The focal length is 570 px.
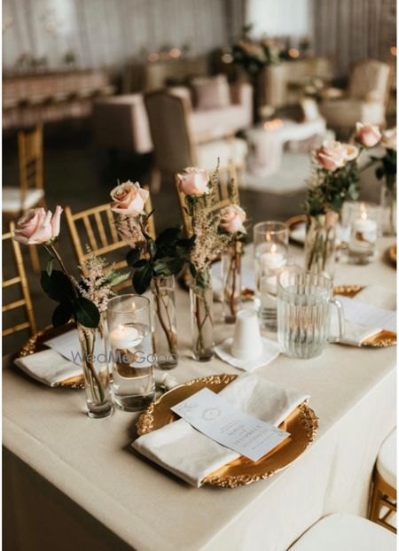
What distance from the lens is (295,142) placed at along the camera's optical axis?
23.1 ft

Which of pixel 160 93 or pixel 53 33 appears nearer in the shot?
pixel 160 93

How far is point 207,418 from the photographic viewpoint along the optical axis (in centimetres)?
123

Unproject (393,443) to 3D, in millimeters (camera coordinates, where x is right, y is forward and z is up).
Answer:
(532, 1562, -462)

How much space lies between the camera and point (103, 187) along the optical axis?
19.2ft

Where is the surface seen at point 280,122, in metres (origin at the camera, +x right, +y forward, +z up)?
(0.91, 6.39, 1.72)

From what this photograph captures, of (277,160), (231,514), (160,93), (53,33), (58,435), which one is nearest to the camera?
(231,514)

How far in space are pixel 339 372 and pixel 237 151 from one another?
4.53 metres

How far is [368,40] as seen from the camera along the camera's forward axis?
9906mm

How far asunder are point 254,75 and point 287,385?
694cm

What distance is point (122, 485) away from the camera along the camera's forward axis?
1074mm

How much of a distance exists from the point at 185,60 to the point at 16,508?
9431 mm

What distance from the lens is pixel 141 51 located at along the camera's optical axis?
9.65m

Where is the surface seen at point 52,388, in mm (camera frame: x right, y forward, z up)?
(-360, 1396, -278)

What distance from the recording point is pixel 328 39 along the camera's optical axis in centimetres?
1025

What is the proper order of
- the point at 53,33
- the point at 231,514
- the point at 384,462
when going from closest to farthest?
the point at 231,514 → the point at 384,462 → the point at 53,33

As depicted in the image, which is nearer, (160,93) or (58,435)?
(58,435)

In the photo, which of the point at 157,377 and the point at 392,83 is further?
the point at 392,83

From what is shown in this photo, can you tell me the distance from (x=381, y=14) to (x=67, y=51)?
207 inches

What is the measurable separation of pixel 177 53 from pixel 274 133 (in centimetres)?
490

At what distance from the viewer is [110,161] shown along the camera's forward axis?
707cm

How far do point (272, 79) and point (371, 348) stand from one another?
8.31m

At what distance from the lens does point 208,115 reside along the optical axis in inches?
275
